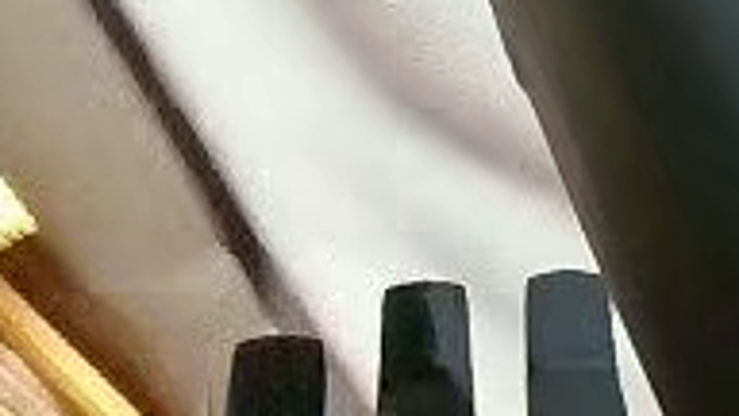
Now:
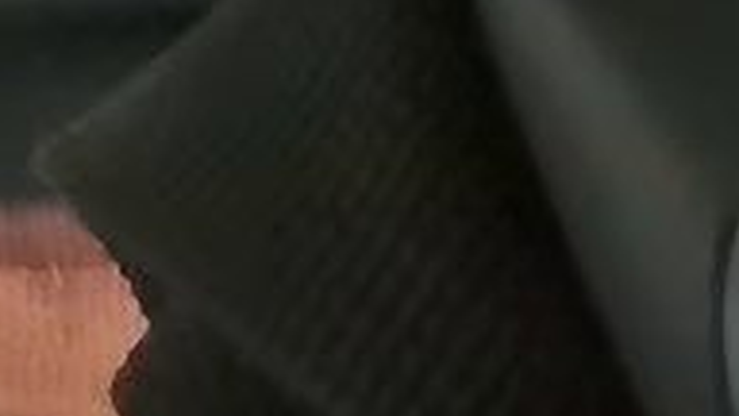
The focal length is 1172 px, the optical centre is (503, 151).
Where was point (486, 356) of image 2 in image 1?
moved
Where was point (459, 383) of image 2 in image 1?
moved
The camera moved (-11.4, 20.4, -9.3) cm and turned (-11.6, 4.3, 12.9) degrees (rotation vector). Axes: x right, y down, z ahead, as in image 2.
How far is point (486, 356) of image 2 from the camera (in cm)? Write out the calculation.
Same point in image 1: it moved, so can't triangulate
Depth ~ 6.4 cm
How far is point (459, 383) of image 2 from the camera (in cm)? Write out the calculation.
Same point in image 1: it moved, so can't triangulate
Depth ~ 6.3 cm
